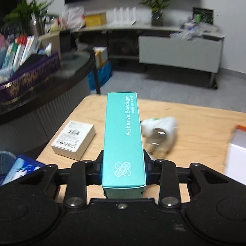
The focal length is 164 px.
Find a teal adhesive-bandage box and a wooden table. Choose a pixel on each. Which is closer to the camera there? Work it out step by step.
Teal adhesive-bandage box: pixel (122, 127), depth ≈ 12.6 cm
Wooden table: pixel (209, 127), depth ≈ 32.9 cm
Compare the depths: 12.6 < 32.9
Closer: teal adhesive-bandage box
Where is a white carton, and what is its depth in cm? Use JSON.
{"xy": [74, 138], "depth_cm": 29.6}
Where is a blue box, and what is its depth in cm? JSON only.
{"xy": [19, 168], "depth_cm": 14.1}
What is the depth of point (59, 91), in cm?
42.2
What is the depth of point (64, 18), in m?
1.287
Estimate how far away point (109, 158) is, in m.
0.107
